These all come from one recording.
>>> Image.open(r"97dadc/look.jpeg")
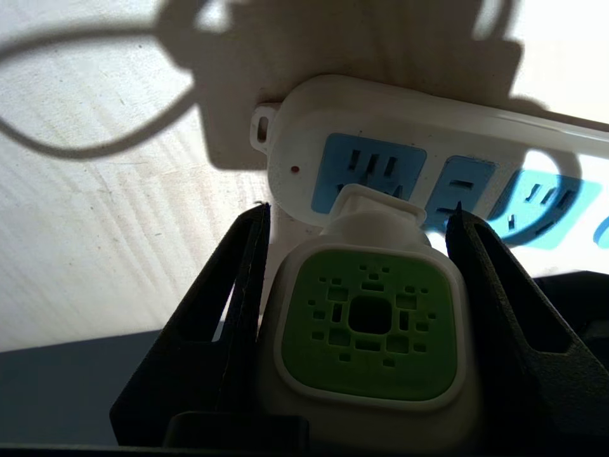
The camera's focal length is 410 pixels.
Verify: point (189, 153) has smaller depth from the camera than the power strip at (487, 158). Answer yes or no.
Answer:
no
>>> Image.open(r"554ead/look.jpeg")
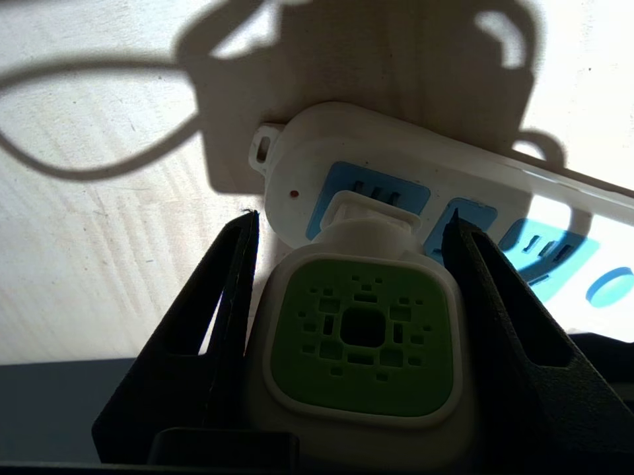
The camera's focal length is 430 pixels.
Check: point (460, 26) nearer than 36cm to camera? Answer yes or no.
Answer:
yes
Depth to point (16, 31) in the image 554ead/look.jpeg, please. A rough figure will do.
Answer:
about 15cm
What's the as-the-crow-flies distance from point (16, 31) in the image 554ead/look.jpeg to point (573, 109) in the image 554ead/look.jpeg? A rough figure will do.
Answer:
about 21cm
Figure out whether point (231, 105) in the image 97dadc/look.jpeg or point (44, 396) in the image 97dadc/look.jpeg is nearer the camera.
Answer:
point (231, 105) in the image 97dadc/look.jpeg
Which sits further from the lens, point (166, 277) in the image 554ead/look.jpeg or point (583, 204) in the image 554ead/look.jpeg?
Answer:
point (166, 277) in the image 554ead/look.jpeg
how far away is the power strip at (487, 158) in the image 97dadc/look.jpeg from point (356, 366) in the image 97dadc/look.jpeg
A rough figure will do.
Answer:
about 11cm
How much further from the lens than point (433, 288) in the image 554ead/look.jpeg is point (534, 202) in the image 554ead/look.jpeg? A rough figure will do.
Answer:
about 6cm
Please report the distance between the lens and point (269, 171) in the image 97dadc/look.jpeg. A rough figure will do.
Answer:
about 16cm
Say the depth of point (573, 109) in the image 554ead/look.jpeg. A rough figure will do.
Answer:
about 17cm
